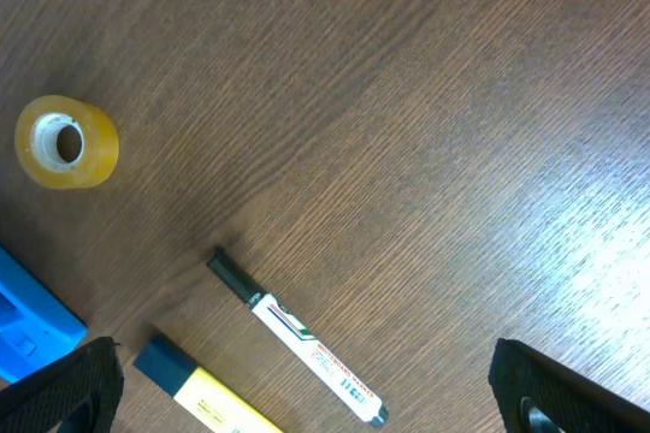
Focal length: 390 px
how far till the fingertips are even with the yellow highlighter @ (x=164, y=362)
Along where the gripper points, the separation between its tips and the yellow highlighter @ (x=164, y=362) is 10.4 cm.

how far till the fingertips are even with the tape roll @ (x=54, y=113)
Along where the gripper points, the separation between its tips and the tape roll @ (x=54, y=113) is 15.8 cm.

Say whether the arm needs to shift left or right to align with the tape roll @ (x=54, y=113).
Horizontally, the tape roll @ (x=54, y=113) is offset from the gripper to the left.

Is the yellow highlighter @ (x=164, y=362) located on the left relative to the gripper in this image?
yep

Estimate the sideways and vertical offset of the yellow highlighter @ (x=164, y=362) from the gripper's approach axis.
The sideways and vertical offset from the gripper's axis to the yellow highlighter @ (x=164, y=362) is 8.8 cm to the left and 10.7 cm down.

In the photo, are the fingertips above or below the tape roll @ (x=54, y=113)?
The fingertips appear below the tape roll @ (x=54, y=113) in the photo.

